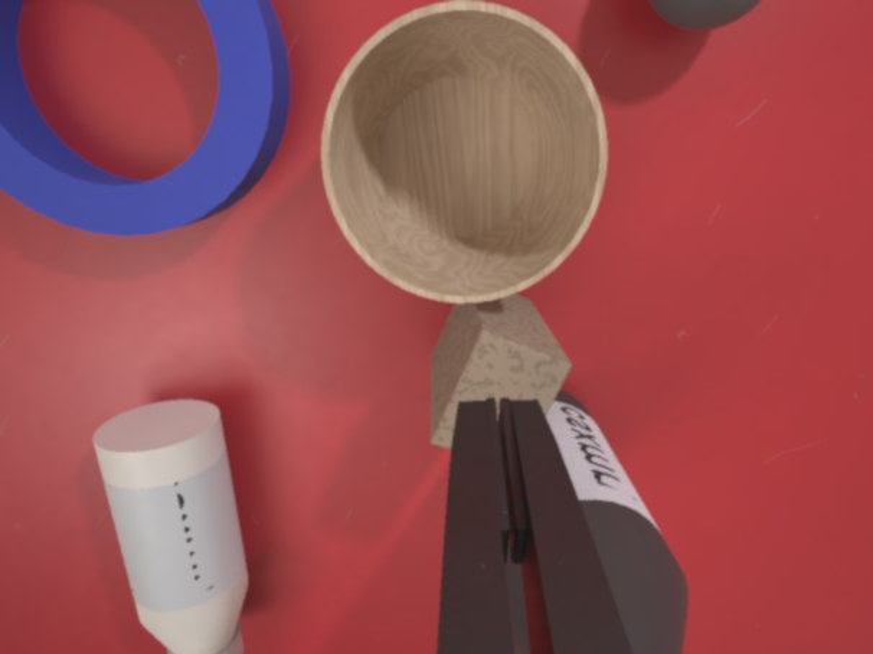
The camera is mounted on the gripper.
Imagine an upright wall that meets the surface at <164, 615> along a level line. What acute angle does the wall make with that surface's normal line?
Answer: 5 degrees.
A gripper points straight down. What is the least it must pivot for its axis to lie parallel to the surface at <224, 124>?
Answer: 90 degrees.
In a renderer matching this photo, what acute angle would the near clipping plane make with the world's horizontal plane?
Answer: 17 degrees.
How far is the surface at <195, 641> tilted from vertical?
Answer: 63 degrees.
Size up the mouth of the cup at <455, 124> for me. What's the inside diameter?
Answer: 75 millimetres.
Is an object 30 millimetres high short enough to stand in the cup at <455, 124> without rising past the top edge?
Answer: Yes.
